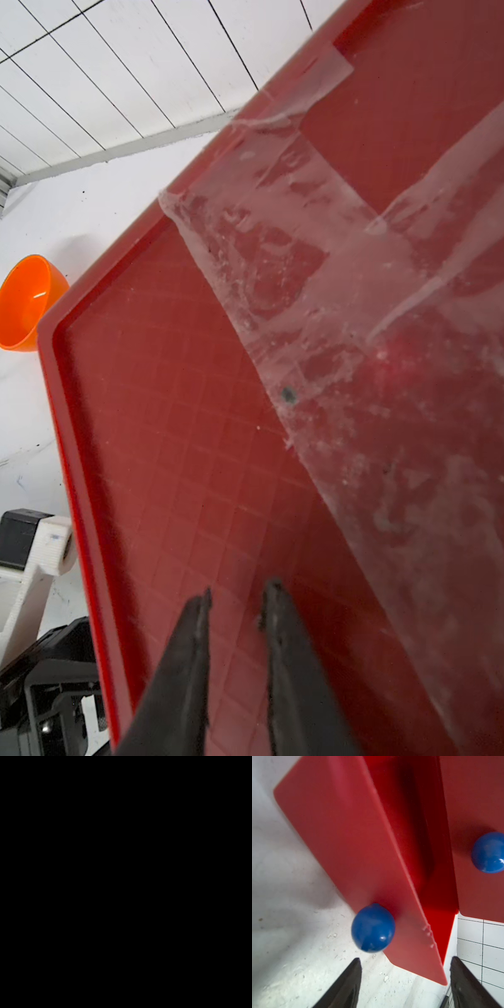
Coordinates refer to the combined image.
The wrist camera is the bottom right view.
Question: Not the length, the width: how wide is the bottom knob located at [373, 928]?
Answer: 29 millimeters

